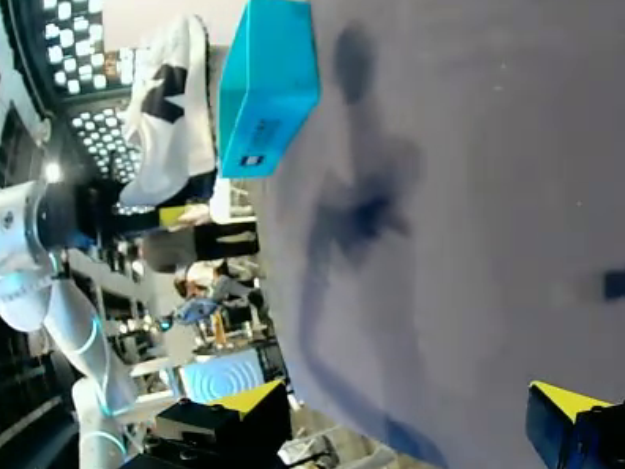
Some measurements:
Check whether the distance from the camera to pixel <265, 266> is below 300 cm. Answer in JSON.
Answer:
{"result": true}
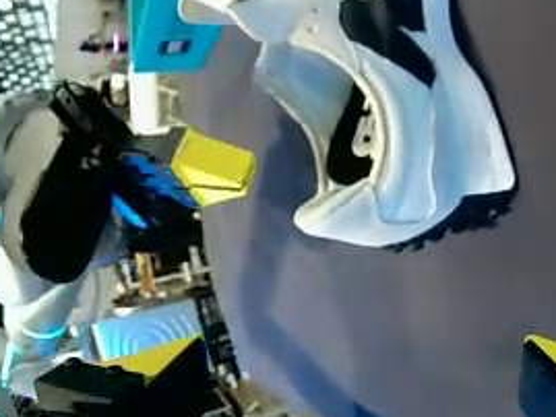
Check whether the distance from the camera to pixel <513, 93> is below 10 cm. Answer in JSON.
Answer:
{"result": false}
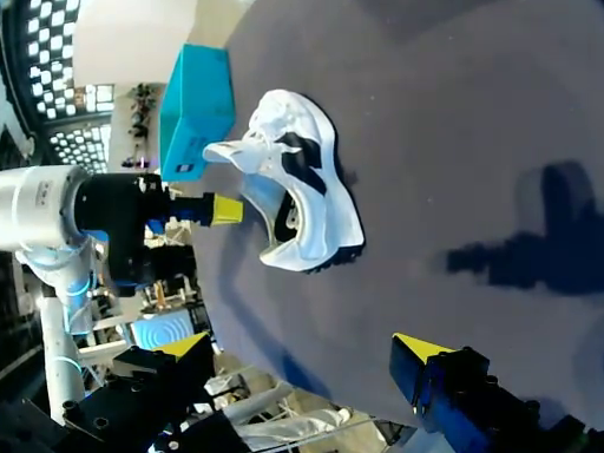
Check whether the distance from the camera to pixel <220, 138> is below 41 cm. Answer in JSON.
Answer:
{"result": false}
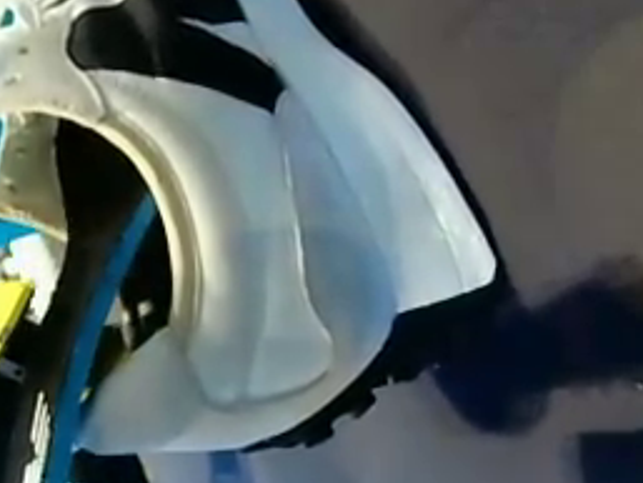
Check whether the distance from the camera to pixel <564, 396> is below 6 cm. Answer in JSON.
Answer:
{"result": false}
